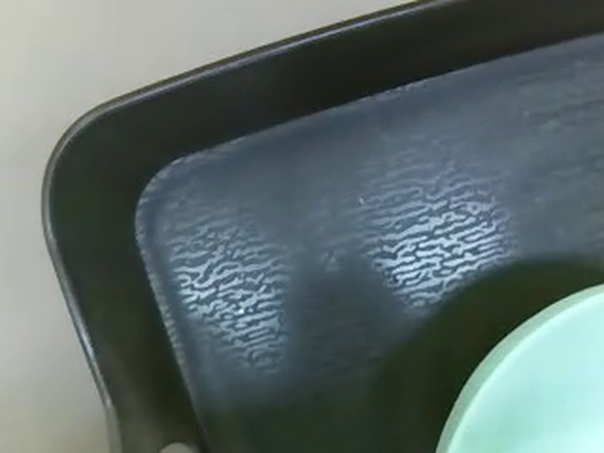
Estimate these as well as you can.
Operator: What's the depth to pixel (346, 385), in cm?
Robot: 20.7
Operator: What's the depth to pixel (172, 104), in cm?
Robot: 19.1
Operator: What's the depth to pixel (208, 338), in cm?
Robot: 20.1
